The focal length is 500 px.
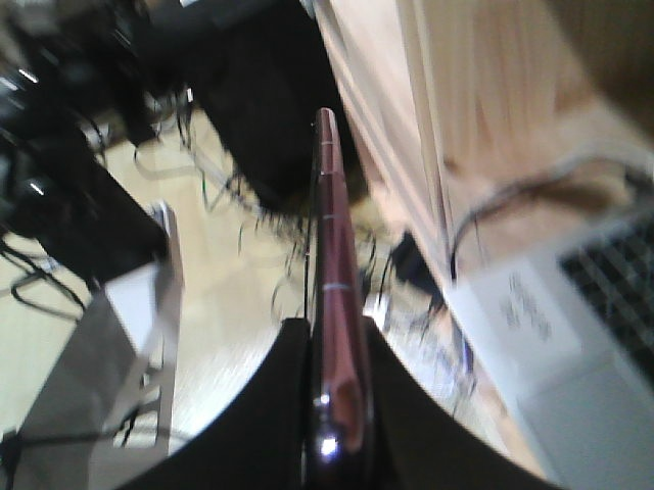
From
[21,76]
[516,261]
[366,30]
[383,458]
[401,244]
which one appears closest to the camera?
[383,458]

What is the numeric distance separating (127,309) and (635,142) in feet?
1.71

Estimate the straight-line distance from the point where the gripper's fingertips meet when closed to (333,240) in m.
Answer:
0.03

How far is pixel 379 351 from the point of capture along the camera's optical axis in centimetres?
10.0

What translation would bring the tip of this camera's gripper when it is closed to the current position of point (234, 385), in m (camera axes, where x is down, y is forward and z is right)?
(0.347, 1.118, -0.241)

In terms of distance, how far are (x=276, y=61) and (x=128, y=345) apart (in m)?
0.88

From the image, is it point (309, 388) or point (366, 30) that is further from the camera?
point (366, 30)

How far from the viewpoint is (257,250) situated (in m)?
1.47

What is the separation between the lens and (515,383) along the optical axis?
0.35 metres

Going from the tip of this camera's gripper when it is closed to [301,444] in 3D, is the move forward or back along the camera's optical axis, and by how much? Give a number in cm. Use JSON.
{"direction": "back", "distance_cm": 4.9}

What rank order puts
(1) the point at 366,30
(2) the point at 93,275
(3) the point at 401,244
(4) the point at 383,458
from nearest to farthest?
(4) the point at 383,458
(2) the point at 93,275
(1) the point at 366,30
(3) the point at 401,244

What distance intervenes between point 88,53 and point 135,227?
8.32 inches

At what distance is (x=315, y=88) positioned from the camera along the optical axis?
1.31 metres

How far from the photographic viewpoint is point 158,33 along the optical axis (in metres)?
0.41

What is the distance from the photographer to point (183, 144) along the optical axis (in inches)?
71.09

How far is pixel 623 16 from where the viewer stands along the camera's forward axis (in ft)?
1.29

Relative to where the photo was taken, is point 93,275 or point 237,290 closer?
point 93,275

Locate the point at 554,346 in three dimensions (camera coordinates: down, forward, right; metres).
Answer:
(0.083, 0.370, 0.159)

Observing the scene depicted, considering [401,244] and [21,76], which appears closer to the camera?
[21,76]

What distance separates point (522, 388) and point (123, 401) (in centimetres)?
38.1

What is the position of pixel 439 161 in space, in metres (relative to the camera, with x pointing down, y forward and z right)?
(-0.066, 0.485, 0.102)

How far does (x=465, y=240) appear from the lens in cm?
49.4

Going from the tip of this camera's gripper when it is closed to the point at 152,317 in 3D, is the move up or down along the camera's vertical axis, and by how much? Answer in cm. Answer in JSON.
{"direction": "down", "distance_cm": 6.0}

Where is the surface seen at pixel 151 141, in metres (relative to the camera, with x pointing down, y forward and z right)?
(-0.074, 0.420, -0.150)

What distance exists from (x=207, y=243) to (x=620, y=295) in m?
1.28

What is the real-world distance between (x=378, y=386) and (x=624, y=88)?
475 millimetres

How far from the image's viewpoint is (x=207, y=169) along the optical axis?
170.1 centimetres
